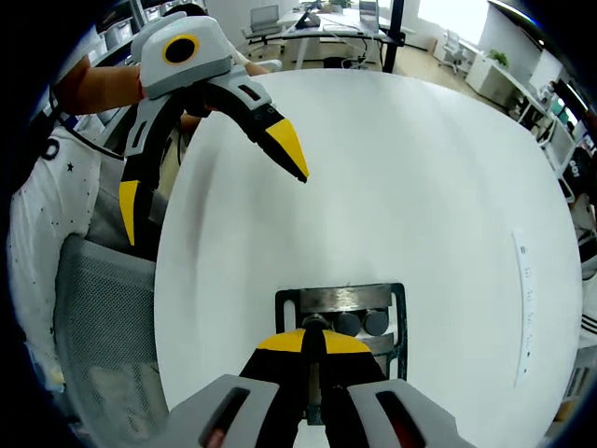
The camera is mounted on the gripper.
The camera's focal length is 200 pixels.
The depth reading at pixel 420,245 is 208 millimetres.
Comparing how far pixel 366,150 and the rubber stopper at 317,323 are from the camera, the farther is pixel 366,150.
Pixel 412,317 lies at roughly 181 millimetres from the camera.
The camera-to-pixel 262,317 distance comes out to 193 millimetres.
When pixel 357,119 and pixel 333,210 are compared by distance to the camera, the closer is pixel 333,210.
